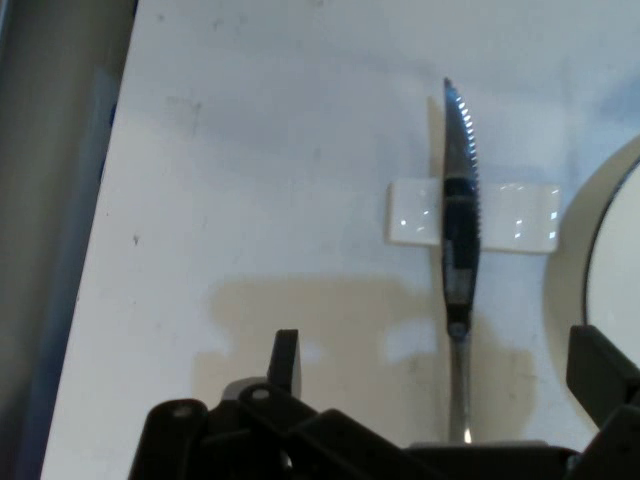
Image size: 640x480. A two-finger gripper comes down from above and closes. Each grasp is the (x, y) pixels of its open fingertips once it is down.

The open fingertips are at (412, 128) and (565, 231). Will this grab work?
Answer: No

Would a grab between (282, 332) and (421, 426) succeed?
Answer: No

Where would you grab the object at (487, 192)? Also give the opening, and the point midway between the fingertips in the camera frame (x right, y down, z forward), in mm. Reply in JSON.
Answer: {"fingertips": [[360, 212], [502, 289]], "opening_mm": 76, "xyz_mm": [52, 5, 288]}

